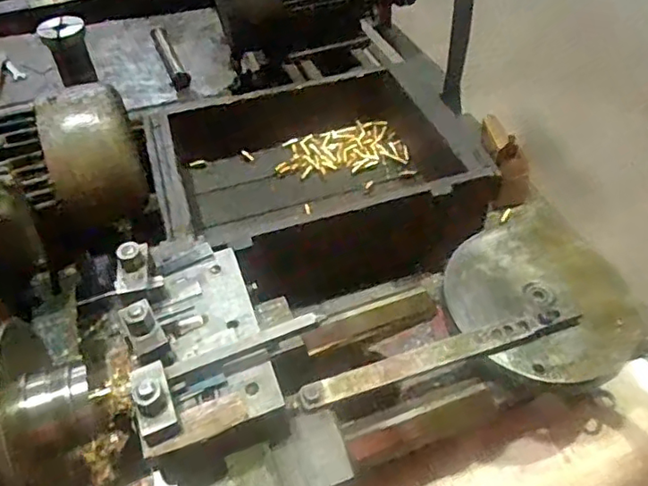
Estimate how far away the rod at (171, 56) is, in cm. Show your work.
Edges: (153, 27), (186, 89)
Real size ≈ 11.8 cm
Size in the image = sqrt((186 - 153)^2 + (89 - 27)^2) = 70 px
Focal length ≈ 590 px
Distance = focal length * real size / size in the image = 590 * 11.8 / 70 = 99.5 cm
